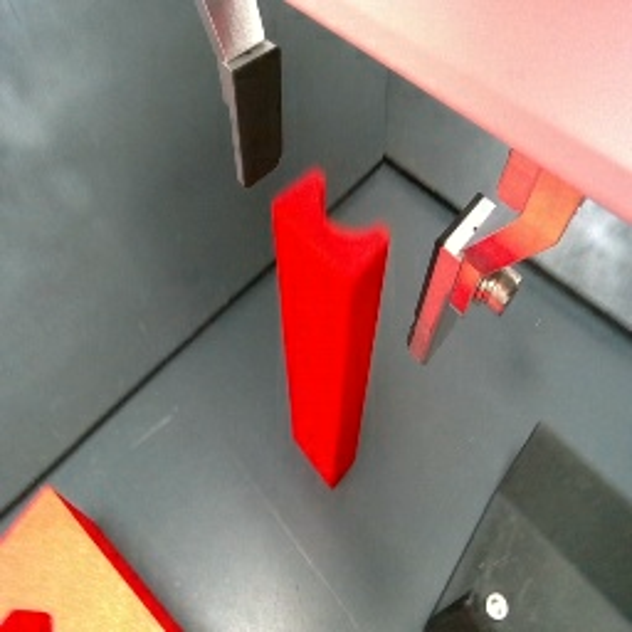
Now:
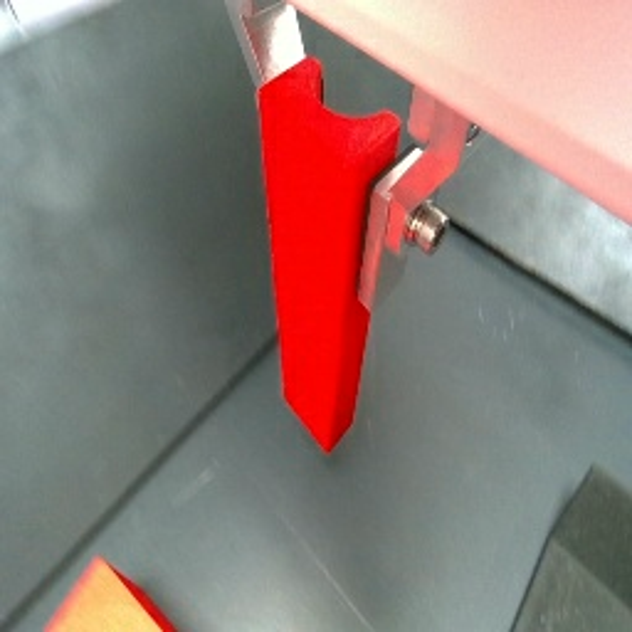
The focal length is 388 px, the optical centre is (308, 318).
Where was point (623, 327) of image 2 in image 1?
[584, 296]
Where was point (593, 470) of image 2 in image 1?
[539, 427]
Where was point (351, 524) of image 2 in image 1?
[304, 472]
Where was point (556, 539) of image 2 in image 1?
[501, 493]
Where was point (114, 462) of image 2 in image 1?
[74, 403]
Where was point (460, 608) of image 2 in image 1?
[404, 554]
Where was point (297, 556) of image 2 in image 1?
[249, 500]
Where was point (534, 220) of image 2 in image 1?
hidden
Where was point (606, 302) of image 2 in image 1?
[569, 270]
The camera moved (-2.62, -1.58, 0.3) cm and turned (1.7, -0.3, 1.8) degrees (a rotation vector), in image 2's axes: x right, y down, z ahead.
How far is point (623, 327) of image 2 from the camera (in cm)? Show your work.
Match in image 1: (584, 296)
Lens distortion: small
Corrected for the turn = (584, 296) rotated by (-1.7, 0.3, -1.8) degrees = (586, 299)
Parallax in x = 586 − 623 = -37 px
Pixels from centre = 586 − 308 = 278 px
Depth = (focal length × move right − pixels from centre × move ahead) ÷ parallax = (388 × (-2.62) − 278 × 0.3) ÷ (-37) = (-1016.56 − 83.4) ÷ (-37) = -1099.96 ÷ (-37) = 29.7 cm
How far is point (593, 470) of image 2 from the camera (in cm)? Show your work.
Match in image 1: (539, 427)
Lens distortion: small, but non-square pixels can throw off triangulation
Depth ≈ 21.7 cm
